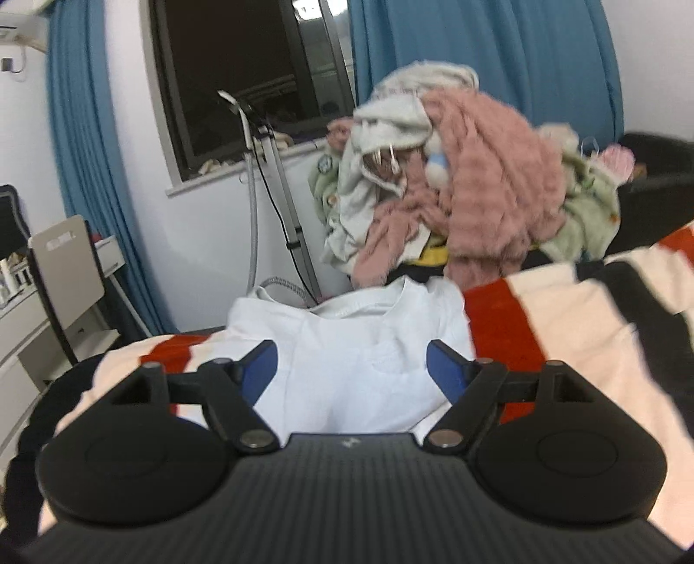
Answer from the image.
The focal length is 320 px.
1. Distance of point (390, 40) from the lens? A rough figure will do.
It's about 111 centimeters away.
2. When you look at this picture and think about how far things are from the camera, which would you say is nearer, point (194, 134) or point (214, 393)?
It looks like point (214, 393) is nearer.
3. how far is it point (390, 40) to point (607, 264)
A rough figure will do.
Just about 123 centimeters.
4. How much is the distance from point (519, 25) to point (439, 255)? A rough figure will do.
I get 124 centimeters.
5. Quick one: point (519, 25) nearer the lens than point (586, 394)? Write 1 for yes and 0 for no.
0
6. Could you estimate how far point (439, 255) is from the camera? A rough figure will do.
It's about 91 centimeters away.
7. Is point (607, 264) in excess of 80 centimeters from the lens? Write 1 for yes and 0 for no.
0
